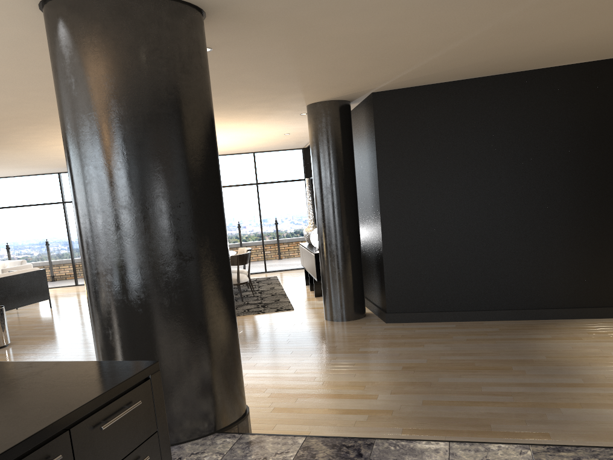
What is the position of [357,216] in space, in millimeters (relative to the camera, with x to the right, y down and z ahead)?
(649, -168, 6834)

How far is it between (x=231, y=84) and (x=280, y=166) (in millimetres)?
6933

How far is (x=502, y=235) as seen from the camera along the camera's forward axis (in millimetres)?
6055

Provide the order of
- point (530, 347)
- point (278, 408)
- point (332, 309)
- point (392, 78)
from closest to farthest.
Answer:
point (278, 408) < point (530, 347) < point (392, 78) < point (332, 309)

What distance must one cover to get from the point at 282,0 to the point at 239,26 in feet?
1.57

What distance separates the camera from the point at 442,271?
20.5 feet

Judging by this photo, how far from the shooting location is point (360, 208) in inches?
293

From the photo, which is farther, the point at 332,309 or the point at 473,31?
the point at 332,309

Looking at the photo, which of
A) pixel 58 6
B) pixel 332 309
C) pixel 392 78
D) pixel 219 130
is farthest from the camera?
pixel 219 130

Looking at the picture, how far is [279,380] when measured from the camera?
469 centimetres

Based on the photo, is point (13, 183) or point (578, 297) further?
point (13, 183)

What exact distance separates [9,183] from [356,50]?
36.5ft

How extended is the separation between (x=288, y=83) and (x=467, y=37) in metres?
1.82

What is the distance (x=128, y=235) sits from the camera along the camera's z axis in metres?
2.95

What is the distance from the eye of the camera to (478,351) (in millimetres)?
5044

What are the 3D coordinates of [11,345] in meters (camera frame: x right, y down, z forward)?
(-3.97, 1.55, 7.05)

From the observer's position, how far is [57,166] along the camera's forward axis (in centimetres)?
1136

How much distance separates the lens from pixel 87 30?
2.88 metres

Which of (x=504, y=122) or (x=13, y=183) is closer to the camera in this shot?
(x=504, y=122)

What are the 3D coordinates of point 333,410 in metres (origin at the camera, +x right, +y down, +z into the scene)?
(0.20, 1.36, 3.89)

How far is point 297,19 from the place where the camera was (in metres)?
3.59

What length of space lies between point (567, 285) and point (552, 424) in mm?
2928

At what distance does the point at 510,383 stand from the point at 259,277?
26.1 ft
